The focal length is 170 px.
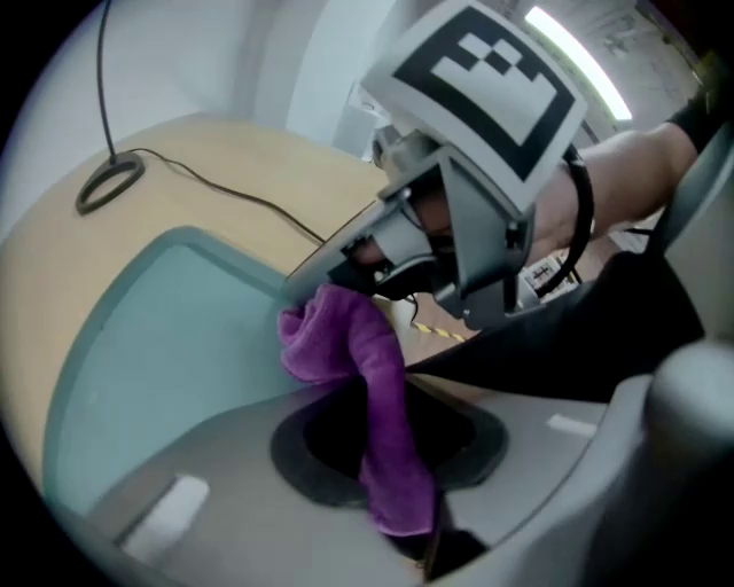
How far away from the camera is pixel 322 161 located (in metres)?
0.274

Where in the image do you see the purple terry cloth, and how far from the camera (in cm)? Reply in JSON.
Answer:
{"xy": [367, 380], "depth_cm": 8.9}

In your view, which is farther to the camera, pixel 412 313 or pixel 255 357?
pixel 412 313

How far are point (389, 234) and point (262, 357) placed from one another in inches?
4.25

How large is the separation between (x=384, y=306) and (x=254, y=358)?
114 mm

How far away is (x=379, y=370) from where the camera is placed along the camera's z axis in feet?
0.293

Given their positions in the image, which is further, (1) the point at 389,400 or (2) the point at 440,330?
(2) the point at 440,330

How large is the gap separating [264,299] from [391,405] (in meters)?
0.111

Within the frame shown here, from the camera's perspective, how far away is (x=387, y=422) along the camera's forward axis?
0.080 m

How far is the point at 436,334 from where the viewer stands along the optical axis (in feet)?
4.175

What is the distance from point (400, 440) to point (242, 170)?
344mm

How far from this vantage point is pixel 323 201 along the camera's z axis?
0.207 m

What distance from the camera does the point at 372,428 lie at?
81mm

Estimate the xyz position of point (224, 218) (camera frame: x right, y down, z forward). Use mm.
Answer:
(-150, -74, 136)

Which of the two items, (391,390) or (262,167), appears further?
(262,167)

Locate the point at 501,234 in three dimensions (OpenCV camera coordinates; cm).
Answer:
(5.0, -2.2, 5.5)

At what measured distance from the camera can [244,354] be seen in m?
0.093

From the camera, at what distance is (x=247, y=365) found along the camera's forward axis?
9.0cm
